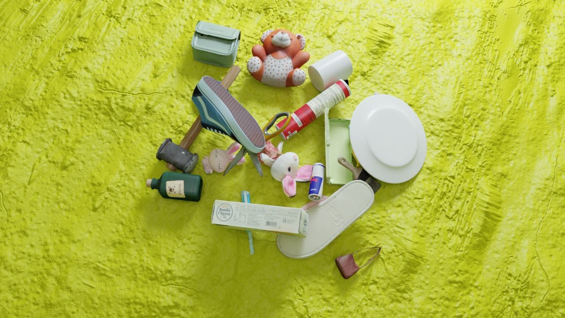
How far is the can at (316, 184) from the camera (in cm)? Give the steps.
Edges: (319, 162), (314, 200)
Actual size across the line of sight ~ 9.5 cm
Apparent size = sqrt((319 - 314)**2 + (200 - 162)**2) = 38 px
Focal length ~ 410 px
Distance = focal length * actual size / apparent size = 410 * 9.5 / 38 = 102.5 cm
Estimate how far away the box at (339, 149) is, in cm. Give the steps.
Edges: (328, 108), (331, 184)
Actual size across the line of sight ~ 20.0 cm
Apparent size = sqrt((331 - 328)**2 + (184 - 108)**2) = 76 px
Distance = focal length * actual size / apparent size = 410 * 20.0 / 76 = 107.9 cm
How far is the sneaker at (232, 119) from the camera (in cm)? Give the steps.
Edges: (195, 87), (259, 152)
Actual size across the line of sight ~ 22.4 cm
Apparent size = sqrt((259 - 195)**2 + (152 - 87)**2) = 91 px
Distance = focal length * actual size / apparent size = 410 * 22.4 / 91 = 100.9 cm
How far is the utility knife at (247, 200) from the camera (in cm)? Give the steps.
Edges: (244, 190), (253, 253)
Actual size across the line of sight ~ 15.9 cm
Apparent size = sqrt((253 - 244)**2 + (253 - 190)**2) = 64 px
Distance = focal length * actual size / apparent size = 410 * 15.9 / 64 = 101.9 cm
